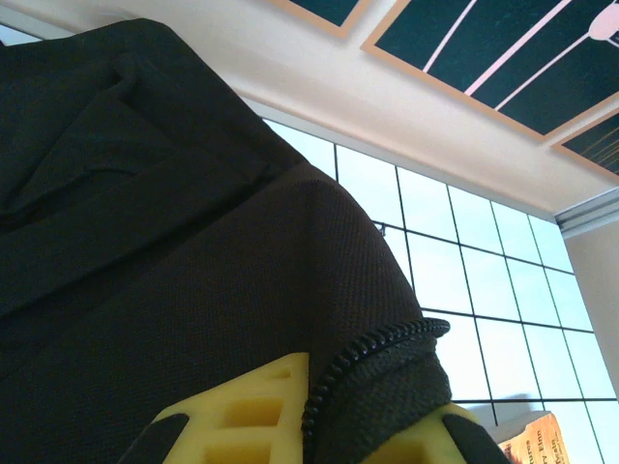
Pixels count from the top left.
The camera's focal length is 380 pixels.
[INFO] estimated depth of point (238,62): 410 millimetres
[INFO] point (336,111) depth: 481 millimetres
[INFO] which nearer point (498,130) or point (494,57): point (494,57)
